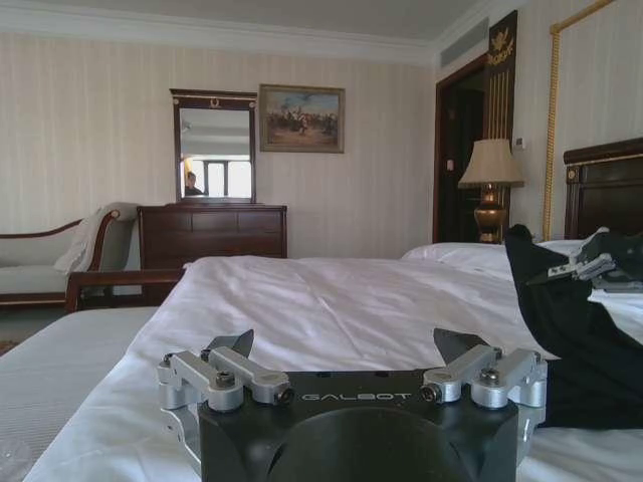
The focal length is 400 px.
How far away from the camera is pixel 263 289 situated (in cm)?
111.7

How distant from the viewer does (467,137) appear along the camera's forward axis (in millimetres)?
3893

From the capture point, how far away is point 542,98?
2.61 m

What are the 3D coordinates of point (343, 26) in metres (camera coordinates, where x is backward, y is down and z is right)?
(-3.590, -2.009, 0.167)

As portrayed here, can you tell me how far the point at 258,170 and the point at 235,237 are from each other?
80.2 cm

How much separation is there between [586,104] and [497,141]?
0.54m

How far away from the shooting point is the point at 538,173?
265.0 cm

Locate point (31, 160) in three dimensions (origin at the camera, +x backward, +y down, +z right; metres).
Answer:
(-3.290, -0.728, -2.461)

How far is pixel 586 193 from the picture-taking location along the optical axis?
2246mm

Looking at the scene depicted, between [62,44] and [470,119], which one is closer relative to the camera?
[62,44]

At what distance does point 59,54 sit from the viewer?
326.7 cm

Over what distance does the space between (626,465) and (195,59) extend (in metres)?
3.92

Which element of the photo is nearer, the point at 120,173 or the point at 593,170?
the point at 593,170

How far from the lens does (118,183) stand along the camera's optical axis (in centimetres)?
345.4

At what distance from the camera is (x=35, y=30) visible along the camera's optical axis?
321.3 cm

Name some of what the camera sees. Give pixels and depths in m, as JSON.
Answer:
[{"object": "cloth", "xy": [563, 332], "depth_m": 0.448}]

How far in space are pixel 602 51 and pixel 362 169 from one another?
2122 millimetres

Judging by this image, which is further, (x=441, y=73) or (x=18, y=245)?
(x=441, y=73)
